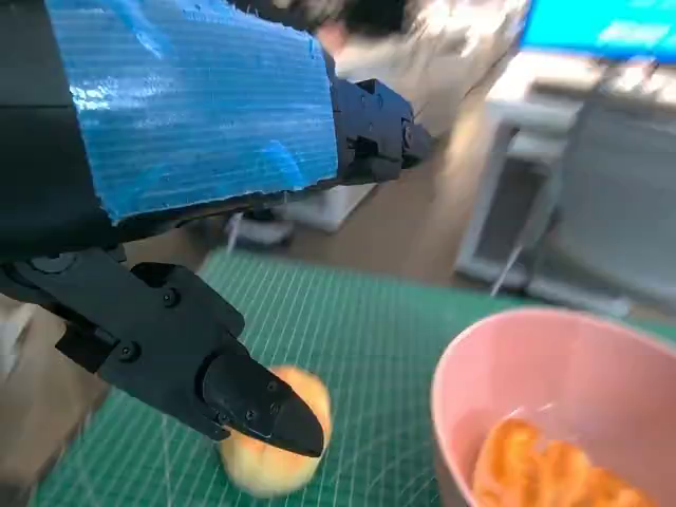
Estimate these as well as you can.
Question: What depth does the camera see the spot at pixel (556, 398) at? (in m) Answer in JSON.
Answer: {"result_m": 0.298}

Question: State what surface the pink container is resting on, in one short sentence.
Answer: It is resting on a green mat.

Question: Can you tell how far the spot at pixel (307, 228) is from the camera? (in m) Answer in JSON.
Answer: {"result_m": 1.435}

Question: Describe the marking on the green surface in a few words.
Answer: A grid of thin pale lines

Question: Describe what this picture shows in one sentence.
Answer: A black robotic gripper with blue tape on it reaches over a green mat toward a pale yellow-orange object, beside a pink container with something orange inside, with a blurry room in the background.

